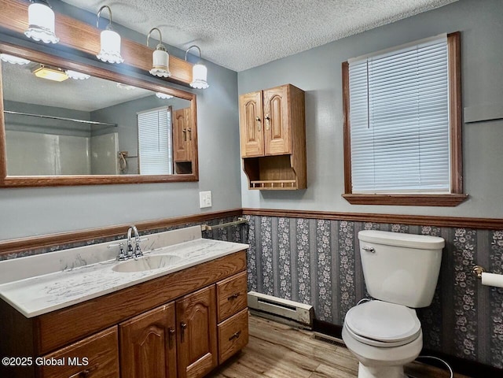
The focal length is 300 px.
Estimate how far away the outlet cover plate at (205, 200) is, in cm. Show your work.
Edge pixels: (205, 190), (205, 208)
Real size ≈ 13.9 cm
Size in the image = 208 - 190 = 18 px
Depth = focal length * real size / size in the image = 300 * 13.9 / 18 = 231.7 cm
